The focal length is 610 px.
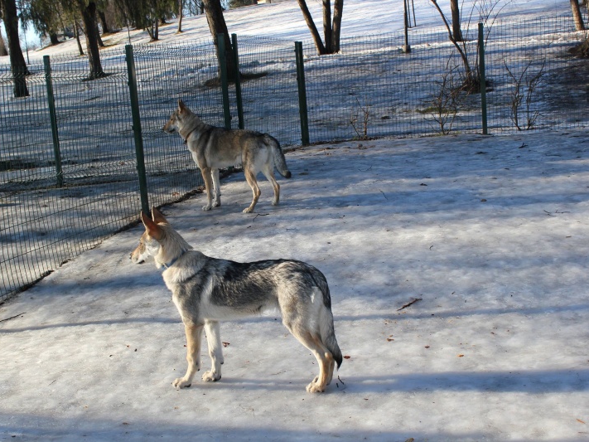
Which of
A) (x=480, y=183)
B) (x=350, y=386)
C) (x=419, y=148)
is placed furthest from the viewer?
(x=419, y=148)

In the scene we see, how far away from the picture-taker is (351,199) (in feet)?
31.1

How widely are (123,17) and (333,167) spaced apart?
29653 millimetres

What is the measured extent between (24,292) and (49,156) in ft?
19.7

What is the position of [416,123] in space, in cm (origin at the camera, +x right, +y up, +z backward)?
(330, 265, -1648)

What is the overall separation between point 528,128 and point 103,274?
10.4 meters

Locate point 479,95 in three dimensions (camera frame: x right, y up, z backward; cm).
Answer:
(562, 381, -1852)

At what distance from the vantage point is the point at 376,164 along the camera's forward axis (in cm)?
1154

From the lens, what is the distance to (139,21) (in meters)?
35.1

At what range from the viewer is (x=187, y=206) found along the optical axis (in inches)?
396

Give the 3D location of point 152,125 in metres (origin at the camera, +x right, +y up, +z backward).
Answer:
(-2.94, 1.98, -12.58)

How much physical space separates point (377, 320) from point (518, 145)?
779cm

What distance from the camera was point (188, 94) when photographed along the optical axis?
12.1 m

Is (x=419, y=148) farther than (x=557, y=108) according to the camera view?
No

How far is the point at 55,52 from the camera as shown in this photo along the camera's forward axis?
5303 centimetres

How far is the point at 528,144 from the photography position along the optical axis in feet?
39.2

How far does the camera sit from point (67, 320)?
6226 millimetres

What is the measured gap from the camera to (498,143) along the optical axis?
12365mm

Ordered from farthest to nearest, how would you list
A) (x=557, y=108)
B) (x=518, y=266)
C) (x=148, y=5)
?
(x=148, y=5) → (x=557, y=108) → (x=518, y=266)

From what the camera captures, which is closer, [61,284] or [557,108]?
[61,284]

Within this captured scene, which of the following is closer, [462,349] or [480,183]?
[462,349]

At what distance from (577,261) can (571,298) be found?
935 mm

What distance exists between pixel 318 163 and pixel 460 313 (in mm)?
6949
